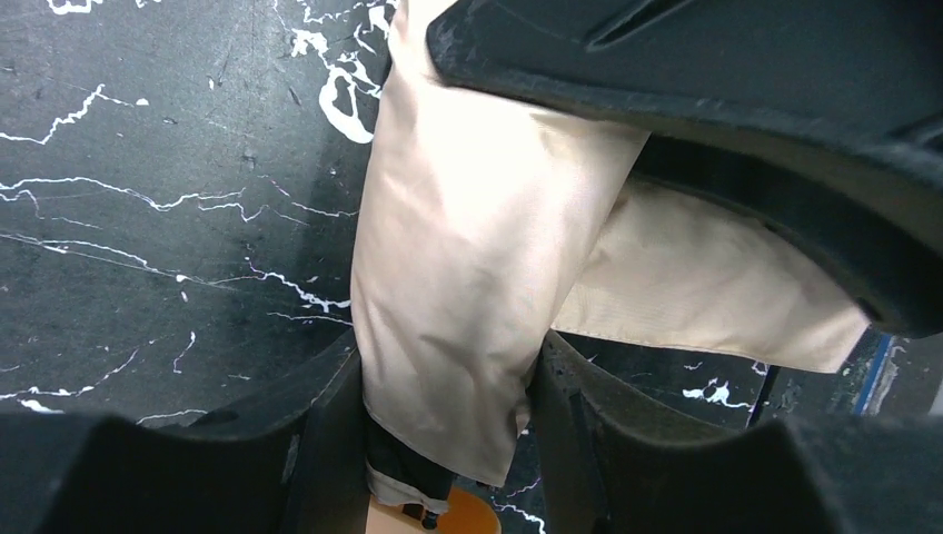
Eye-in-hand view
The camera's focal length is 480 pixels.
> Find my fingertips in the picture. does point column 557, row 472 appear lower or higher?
lower
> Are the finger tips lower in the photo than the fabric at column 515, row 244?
yes
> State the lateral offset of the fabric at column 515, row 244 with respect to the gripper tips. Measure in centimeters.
1.4 cm right
